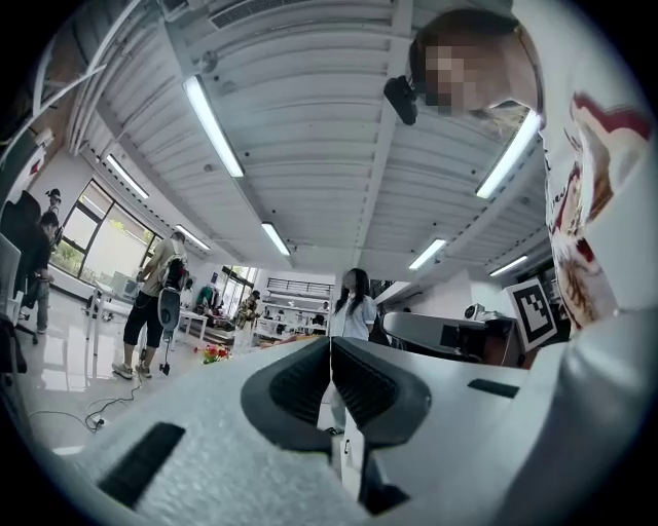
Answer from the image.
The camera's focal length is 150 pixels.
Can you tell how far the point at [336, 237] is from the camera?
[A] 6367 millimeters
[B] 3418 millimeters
[B]
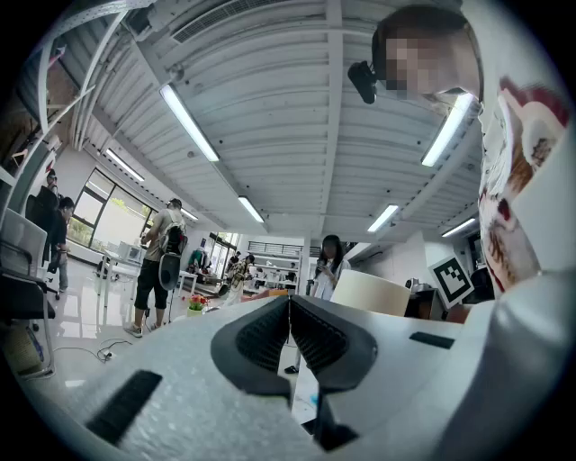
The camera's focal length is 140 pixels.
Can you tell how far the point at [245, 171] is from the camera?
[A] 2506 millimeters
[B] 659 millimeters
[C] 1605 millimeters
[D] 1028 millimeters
[A]
